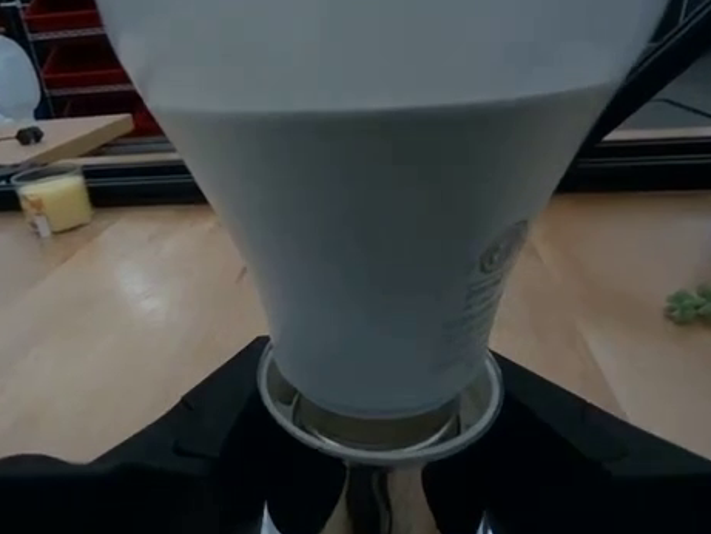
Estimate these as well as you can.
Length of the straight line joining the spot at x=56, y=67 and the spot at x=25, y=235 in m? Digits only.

2.30

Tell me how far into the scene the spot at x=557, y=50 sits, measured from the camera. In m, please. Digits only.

0.04

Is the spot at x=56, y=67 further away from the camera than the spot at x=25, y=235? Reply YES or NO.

YES

